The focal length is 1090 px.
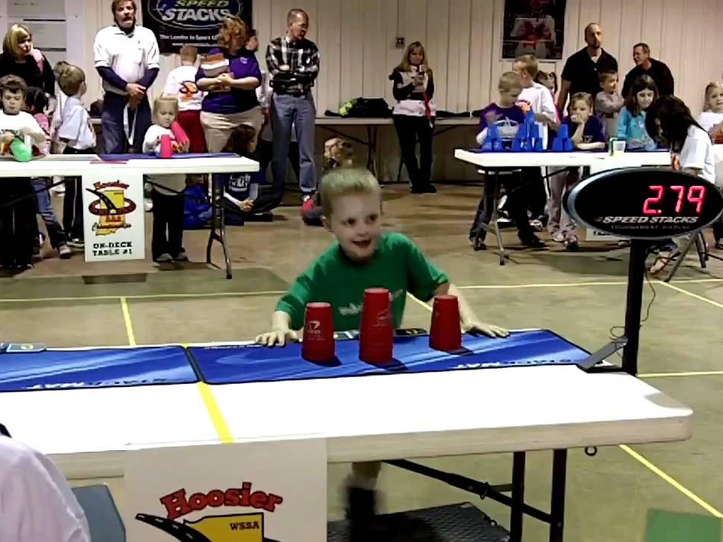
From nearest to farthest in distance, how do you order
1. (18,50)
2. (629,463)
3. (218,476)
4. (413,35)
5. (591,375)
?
(218,476), (591,375), (629,463), (18,50), (413,35)

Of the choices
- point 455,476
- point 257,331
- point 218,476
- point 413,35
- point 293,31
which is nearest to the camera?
point 218,476

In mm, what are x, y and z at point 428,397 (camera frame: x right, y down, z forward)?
(141, 267, 2310)

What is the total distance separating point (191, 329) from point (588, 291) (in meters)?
2.58

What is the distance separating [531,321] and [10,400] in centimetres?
411

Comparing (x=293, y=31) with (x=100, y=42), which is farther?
(x=293, y=31)

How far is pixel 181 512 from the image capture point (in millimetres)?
1882

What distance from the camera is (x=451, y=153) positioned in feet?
44.4

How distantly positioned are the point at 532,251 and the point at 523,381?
5.95m

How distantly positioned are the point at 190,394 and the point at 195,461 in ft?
1.36

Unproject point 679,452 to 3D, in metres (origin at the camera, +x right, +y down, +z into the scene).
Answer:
(1.16, 0.66, 3.99)

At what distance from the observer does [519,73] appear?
886 cm

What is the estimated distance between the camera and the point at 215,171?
22.2 feet

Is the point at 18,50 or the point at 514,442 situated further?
the point at 18,50

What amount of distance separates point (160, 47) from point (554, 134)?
5342mm

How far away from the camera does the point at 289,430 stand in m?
2.05

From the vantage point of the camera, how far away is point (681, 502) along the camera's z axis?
11.6 ft

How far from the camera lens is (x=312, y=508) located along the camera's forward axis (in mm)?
1952

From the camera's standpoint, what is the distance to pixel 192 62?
34.5ft

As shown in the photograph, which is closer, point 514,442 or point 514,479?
point 514,442

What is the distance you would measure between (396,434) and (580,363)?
0.70 meters

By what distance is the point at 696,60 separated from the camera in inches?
555

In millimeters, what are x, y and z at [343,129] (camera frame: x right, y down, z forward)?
(-222, -1697, 13092)
